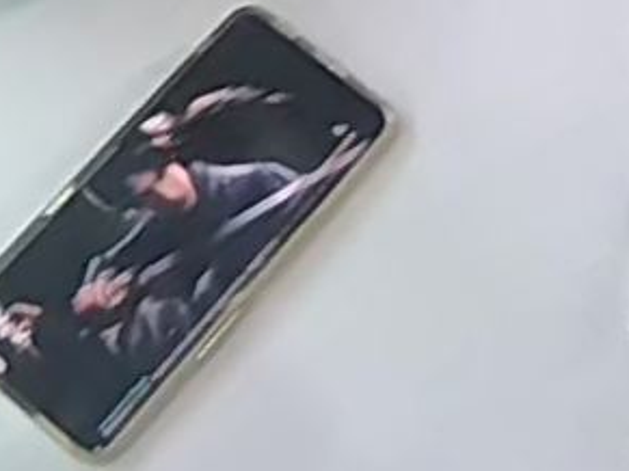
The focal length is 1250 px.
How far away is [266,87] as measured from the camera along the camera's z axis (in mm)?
455

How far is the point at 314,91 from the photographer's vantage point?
1.489 feet

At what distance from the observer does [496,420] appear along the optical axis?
0.42 m

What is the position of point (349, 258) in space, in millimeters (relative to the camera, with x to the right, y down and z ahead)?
(12, 8, 429)

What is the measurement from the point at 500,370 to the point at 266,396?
7.9cm

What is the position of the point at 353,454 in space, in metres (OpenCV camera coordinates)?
(0.013, 0.073, 0.423)

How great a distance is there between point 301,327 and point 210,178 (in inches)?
2.50

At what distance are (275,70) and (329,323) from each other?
9.7 cm

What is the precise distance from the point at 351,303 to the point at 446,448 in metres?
0.06

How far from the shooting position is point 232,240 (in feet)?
1.44

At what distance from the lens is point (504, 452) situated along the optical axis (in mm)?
419

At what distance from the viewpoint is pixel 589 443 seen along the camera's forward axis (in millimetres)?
417

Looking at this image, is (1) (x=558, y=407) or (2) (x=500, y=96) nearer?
(1) (x=558, y=407)

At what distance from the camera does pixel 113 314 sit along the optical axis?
1.423ft

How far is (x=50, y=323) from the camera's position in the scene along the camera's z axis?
1.425 feet

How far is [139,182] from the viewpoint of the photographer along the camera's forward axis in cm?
44.6

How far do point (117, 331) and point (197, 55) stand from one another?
104 mm

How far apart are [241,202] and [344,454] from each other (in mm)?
95

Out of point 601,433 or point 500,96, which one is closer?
point 601,433

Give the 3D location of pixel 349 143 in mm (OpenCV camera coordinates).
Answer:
(12, -33, 449)
